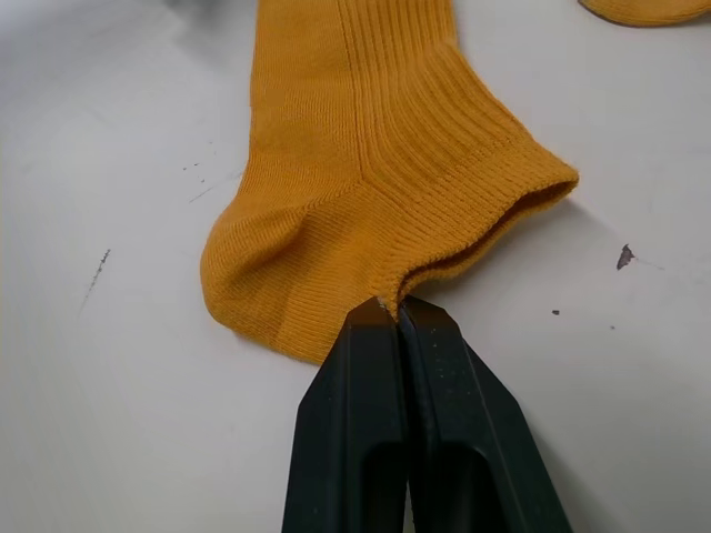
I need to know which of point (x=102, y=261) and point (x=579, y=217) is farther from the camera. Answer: point (x=102, y=261)
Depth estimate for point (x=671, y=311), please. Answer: 9.2 centimetres
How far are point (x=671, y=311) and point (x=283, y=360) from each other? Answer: 8.7 centimetres
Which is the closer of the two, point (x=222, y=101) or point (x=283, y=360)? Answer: point (x=283, y=360)
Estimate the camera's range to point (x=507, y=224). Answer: 10.0 centimetres
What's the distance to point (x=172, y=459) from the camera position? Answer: 10.2 centimetres
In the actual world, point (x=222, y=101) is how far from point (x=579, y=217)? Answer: 13.5 centimetres
